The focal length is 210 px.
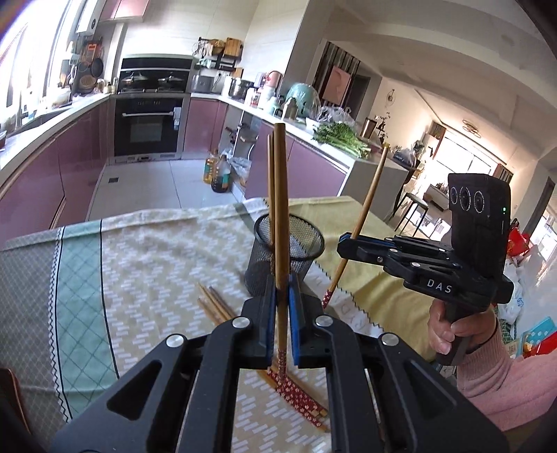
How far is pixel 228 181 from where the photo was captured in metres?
1.924

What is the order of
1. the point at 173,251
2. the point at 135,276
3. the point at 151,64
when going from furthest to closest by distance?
the point at 151,64 > the point at 173,251 > the point at 135,276

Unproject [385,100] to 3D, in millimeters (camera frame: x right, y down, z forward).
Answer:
(2406, -2858, 3888)

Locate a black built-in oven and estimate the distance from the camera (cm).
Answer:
(148, 127), 179.2 cm

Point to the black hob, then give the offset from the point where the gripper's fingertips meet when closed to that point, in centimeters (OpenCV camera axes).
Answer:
(153,81), offset (-140.4, -161.3, 151.9)

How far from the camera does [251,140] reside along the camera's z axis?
5.565 feet

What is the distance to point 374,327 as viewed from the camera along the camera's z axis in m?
0.284

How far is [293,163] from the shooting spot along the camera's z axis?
1.157 m

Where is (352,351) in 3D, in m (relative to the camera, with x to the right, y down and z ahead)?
(0.025, 0.043, 0.061)

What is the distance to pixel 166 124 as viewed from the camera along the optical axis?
6.204 feet

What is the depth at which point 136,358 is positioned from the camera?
16.0 centimetres

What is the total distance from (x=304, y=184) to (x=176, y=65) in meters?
2.238

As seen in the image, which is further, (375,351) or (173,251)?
(173,251)

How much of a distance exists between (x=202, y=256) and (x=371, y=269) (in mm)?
318

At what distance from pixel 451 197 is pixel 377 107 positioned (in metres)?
4.984

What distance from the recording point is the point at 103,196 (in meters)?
1.366

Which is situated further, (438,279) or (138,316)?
(138,316)

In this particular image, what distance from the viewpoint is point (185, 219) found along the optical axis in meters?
0.359

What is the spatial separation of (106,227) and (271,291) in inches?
13.38
